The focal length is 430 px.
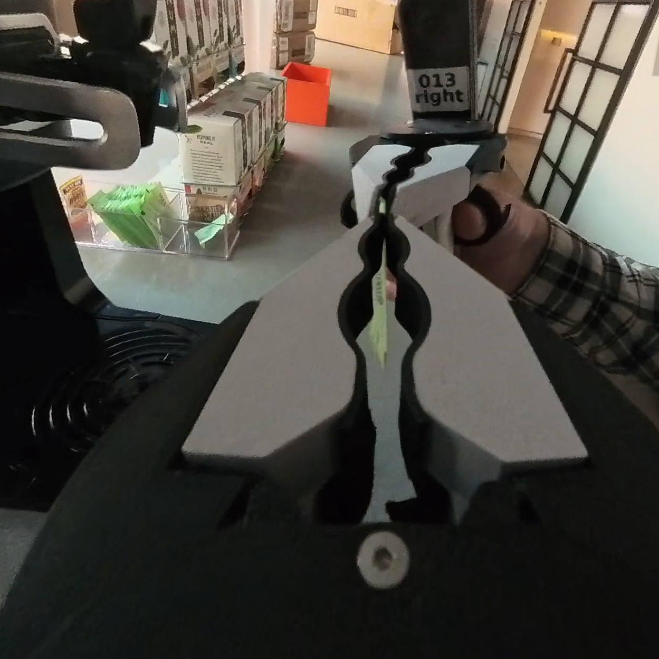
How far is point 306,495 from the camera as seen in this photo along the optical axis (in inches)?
3.06

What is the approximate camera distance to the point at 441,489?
32.7 centimetres

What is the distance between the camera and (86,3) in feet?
0.606

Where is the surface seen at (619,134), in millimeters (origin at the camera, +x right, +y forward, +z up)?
(1872, 2315, 1258)

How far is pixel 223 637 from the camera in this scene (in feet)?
0.167

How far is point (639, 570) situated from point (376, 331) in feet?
0.440

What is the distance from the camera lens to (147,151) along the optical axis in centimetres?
54.8

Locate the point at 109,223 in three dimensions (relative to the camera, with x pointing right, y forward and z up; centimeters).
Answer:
(-24.8, 52.4, 13.2)

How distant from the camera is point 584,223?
8.720ft

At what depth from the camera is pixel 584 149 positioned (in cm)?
268.8

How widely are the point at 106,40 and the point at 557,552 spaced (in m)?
0.249

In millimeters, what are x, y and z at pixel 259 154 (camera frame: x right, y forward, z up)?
(-103, 655, 283)

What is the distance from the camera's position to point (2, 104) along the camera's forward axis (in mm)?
190

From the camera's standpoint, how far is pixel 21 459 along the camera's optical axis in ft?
1.063
